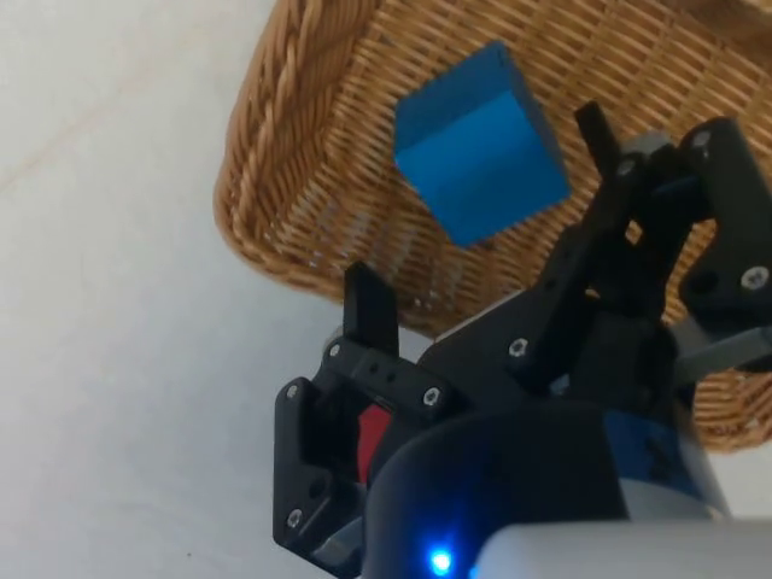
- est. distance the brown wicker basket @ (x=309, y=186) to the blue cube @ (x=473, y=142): 0.09 metres
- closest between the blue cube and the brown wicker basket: the blue cube
